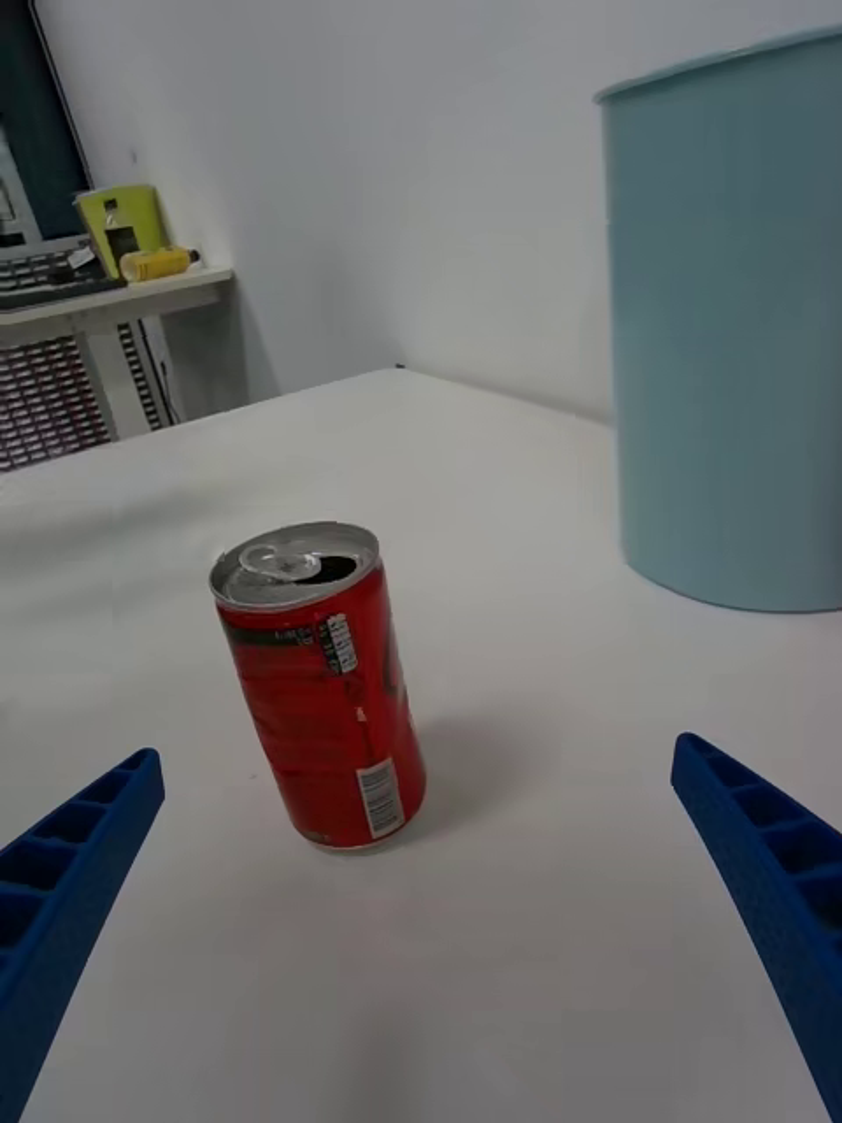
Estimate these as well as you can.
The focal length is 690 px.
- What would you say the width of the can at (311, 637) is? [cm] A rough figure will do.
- I'd put it at 5 cm.
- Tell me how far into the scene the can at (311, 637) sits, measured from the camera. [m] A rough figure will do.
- Maybe 0.19 m.
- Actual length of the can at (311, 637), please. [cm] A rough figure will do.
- It measures roughly 11 cm.
